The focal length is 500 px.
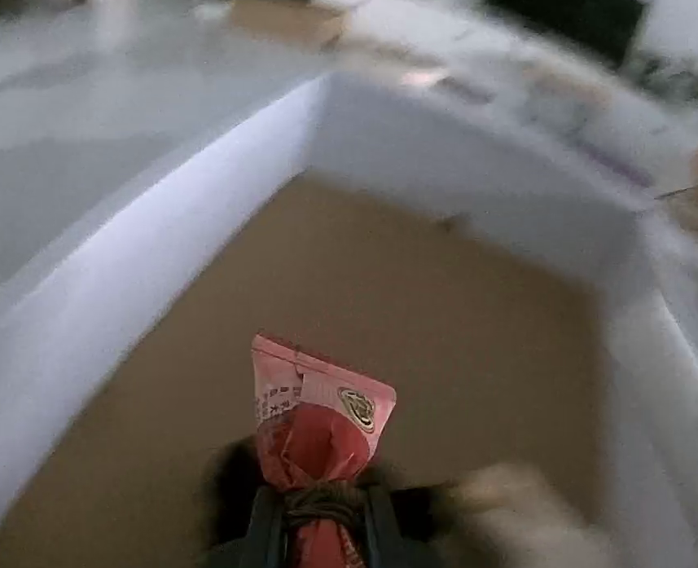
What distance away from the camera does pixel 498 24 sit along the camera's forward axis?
240.3 cm

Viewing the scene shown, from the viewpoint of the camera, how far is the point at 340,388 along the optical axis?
130mm

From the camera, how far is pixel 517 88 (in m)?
2.49

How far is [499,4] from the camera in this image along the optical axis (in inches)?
95.67

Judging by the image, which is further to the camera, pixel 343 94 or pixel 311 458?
pixel 343 94

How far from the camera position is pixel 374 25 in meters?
2.74

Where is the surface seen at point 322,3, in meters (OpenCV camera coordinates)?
(-0.133, -1.740, 2.738)

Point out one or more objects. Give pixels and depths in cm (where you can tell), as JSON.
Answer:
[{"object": "white box", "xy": [19, 332]}, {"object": "red packet", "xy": [321, 463], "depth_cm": 11.8}]

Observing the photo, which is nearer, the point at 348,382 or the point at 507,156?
the point at 348,382

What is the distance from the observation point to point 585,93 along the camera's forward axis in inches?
87.48

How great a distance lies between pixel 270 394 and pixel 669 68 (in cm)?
299.1

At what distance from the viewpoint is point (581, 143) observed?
2.38 m

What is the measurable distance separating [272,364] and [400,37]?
2996mm

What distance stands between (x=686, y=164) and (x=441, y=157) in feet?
8.27

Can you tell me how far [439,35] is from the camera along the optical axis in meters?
2.59

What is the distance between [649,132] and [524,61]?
29.07 inches

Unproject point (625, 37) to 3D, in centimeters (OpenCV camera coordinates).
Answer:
(149.3, -140.3, 218.7)

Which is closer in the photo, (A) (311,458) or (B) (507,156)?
(A) (311,458)
